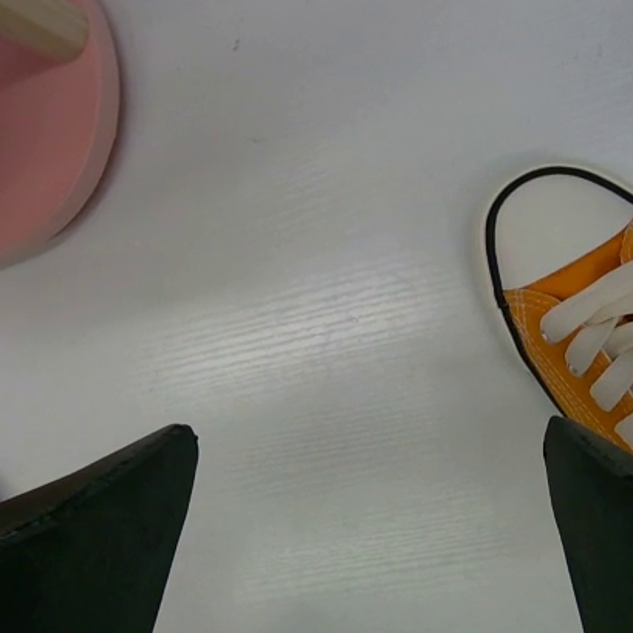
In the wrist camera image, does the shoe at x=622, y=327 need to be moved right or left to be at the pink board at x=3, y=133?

left

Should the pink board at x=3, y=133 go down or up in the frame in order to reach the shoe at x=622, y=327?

down

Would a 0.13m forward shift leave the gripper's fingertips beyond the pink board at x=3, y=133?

No.

